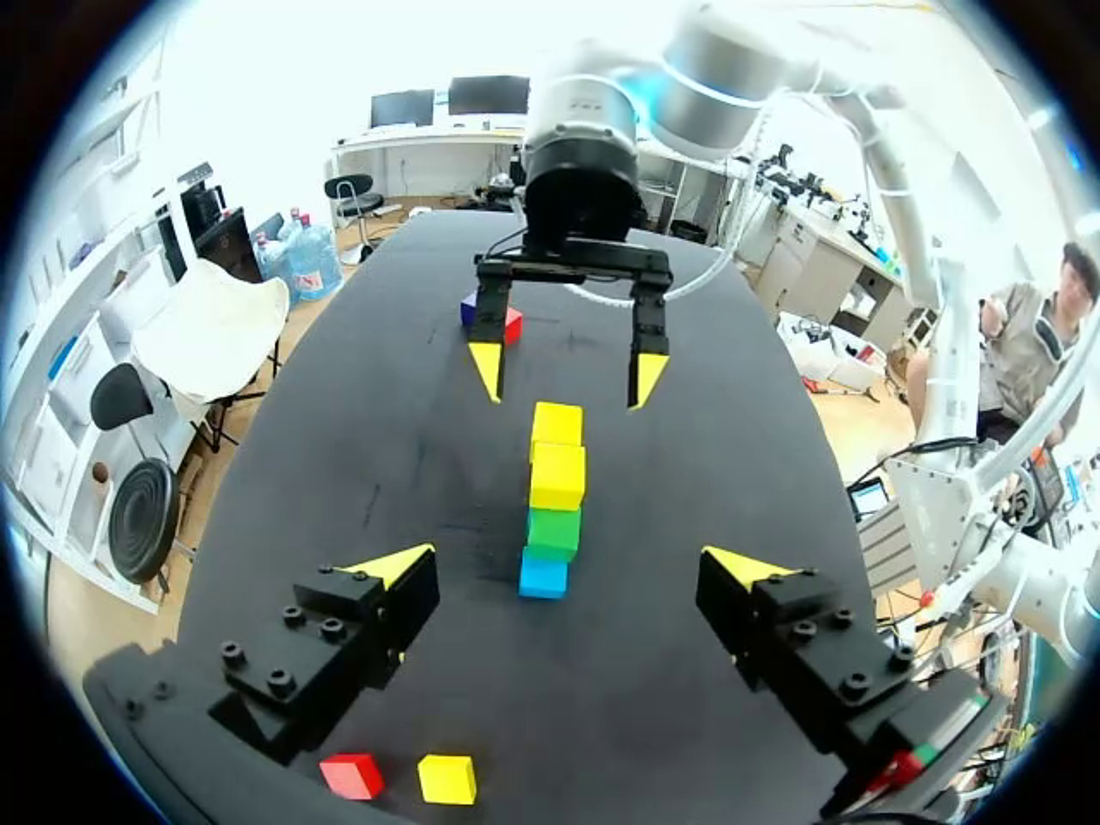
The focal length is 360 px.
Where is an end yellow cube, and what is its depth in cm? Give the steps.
Location: (559, 421)
Endpoints: (533, 430), (581, 434)
Apparent span = sqrt((581 - 533)^2 + (434 - 430)^2) = 48 px
True span: about 3.0 cm
Distance from the camera = focal length * true span / apparent span = 360 * 3.0 / 48 = 22.5 cm
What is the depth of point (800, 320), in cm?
169.1
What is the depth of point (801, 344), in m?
1.584
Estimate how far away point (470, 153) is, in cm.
237.0
